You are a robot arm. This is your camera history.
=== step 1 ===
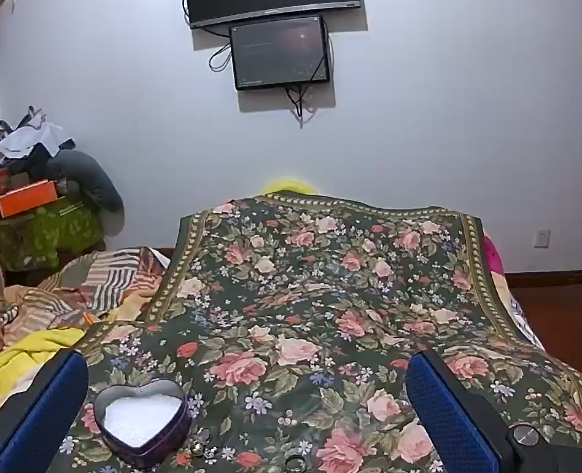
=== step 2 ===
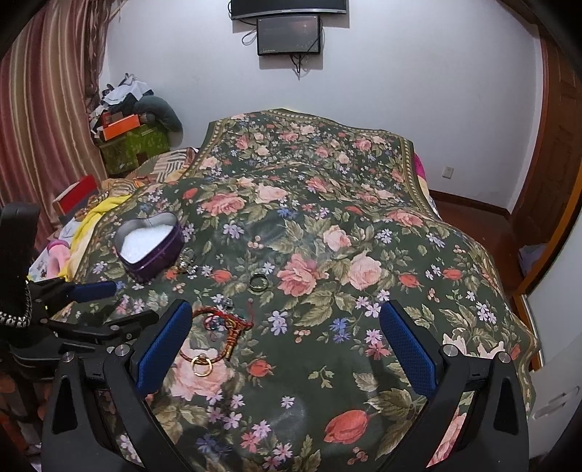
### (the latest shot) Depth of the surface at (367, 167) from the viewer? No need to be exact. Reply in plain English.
About 0.6 m from the camera.

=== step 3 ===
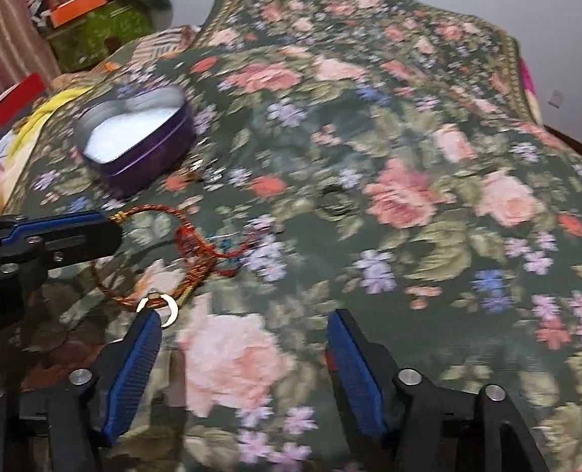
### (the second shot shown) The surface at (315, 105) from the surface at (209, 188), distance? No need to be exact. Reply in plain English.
roughly 1.3 m

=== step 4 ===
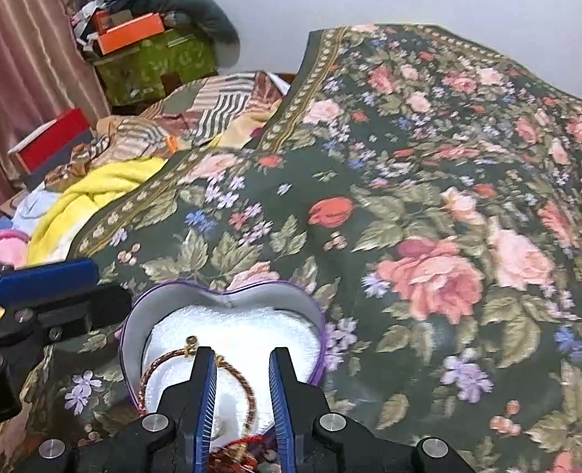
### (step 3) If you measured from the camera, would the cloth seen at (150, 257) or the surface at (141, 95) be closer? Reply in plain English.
The cloth seen at (150, 257) is nearer the lens.

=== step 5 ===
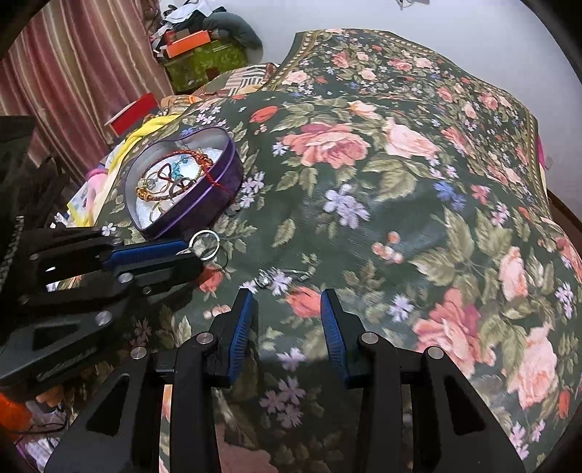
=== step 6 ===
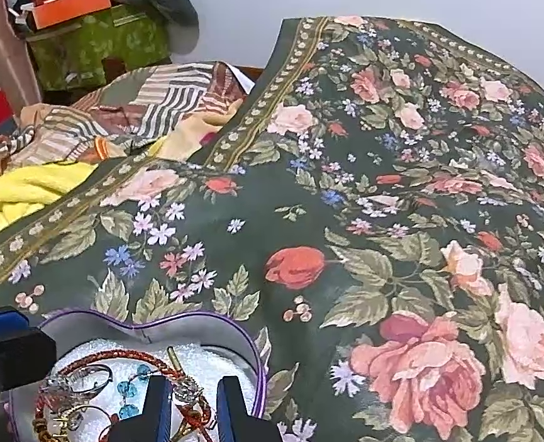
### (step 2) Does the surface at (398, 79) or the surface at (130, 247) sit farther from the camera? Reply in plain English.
The surface at (398, 79) lies farther out.

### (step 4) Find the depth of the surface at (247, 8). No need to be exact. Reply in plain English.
About 1.3 m from the camera.

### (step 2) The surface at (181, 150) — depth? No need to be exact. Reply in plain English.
The surface at (181, 150) sits about 1.0 m away.

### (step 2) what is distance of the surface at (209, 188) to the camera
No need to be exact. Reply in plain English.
Roughly 0.3 m.

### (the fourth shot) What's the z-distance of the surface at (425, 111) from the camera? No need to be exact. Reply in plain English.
Maybe 0.5 m.

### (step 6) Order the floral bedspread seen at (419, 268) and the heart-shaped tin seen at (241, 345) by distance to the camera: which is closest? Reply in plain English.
The heart-shaped tin, by the look of it.

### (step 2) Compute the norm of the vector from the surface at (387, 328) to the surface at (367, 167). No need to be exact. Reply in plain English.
Roughly 0.6 m in a straight line.

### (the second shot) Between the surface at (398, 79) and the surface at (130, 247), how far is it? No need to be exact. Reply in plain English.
Close to 1.6 m.

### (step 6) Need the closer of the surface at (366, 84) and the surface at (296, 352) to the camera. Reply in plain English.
The surface at (296, 352) is closest.

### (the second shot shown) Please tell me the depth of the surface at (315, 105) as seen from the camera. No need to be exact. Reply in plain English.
1.3 m or so.

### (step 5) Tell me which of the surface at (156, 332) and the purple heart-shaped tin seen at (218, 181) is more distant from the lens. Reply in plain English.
It's the purple heart-shaped tin seen at (218, 181).

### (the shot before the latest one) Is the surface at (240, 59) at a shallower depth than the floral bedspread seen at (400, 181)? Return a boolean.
false

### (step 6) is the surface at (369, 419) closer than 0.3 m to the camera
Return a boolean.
true

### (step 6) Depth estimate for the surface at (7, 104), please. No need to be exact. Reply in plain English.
I'd estimate 0.9 m.

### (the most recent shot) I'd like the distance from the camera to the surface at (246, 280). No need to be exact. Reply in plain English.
Approximately 0.2 m.

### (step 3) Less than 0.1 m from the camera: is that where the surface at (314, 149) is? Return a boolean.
false

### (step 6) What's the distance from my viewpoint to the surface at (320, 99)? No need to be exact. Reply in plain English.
The surface at (320, 99) sits about 0.5 m away.

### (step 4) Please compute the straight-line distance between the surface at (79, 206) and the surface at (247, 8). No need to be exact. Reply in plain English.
It comes to 1.4 m.

